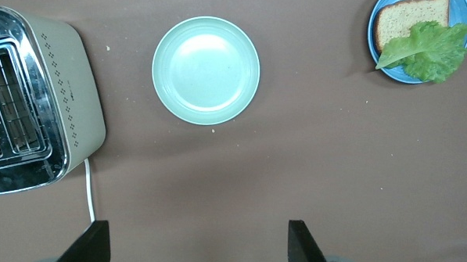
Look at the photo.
### If the toaster were knocked straight sideways toward the closer of the photo's left and right edges, which edge would it head for, left or right?
left

### If the camera rolled a full turn around its lens axis, which side of the image would the toaster be on, left or right?
left

